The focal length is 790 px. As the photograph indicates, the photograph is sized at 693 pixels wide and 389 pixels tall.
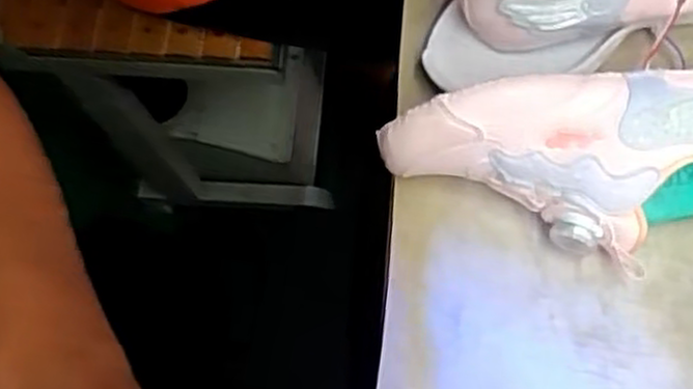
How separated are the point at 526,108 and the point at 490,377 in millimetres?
139

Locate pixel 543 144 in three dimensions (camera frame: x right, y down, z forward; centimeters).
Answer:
(9.6, -2.4, 37.8)

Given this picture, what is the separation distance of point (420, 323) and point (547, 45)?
0.170m

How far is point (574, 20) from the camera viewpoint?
1.350 feet

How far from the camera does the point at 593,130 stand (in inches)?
14.65

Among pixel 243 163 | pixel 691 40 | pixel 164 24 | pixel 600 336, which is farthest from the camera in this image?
pixel 243 163

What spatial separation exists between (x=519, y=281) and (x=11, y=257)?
0.799 ft

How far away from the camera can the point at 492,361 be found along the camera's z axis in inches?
15.97

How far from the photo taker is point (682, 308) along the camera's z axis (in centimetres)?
40.2

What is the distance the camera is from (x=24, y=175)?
358 mm

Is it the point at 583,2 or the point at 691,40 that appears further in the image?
the point at 691,40

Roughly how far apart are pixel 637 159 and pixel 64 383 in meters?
0.269

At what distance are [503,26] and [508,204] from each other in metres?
0.097

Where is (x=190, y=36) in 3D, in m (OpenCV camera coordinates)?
(-0.148, -0.151, 0.768)

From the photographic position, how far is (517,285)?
1.359ft

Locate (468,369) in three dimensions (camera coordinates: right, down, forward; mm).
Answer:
(64, 91, 406)

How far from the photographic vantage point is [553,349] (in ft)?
1.317

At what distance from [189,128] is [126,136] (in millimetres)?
87

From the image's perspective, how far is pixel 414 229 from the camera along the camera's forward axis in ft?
1.433

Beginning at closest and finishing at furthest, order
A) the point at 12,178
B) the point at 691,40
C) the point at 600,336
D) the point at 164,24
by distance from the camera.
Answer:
the point at 12,178 → the point at 600,336 → the point at 691,40 → the point at 164,24

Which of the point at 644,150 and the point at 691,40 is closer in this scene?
the point at 644,150

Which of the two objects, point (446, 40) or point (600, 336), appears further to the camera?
point (446, 40)

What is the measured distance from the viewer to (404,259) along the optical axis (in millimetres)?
429
